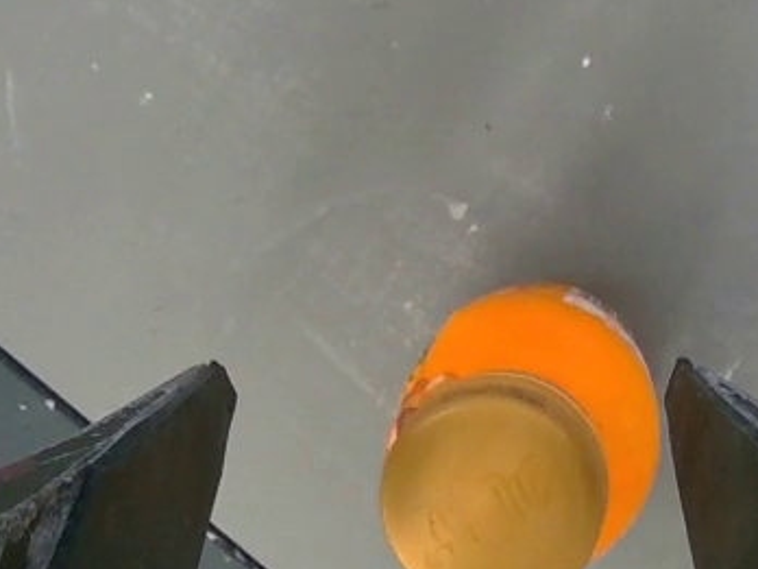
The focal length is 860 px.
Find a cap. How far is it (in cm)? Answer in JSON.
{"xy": [493, 498], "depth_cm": 14.3}
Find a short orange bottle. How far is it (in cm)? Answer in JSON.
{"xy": [521, 461], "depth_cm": 14.3}
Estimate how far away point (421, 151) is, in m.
0.26
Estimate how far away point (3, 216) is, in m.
0.29
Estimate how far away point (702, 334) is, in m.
0.25
